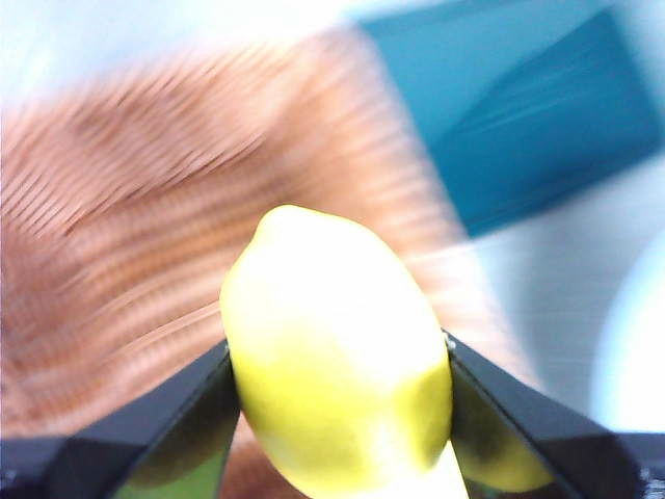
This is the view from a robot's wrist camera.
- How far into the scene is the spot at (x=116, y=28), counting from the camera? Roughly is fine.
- It's roughly 27 cm from the lens.
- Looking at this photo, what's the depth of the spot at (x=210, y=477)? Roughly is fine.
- The spot at (x=210, y=477) sits about 11 cm away.
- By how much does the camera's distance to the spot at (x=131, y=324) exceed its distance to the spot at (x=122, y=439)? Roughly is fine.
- 17 cm farther.
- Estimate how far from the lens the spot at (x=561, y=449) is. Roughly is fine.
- Maybe 7 cm.
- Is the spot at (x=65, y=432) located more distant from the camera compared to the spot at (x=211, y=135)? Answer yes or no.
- no
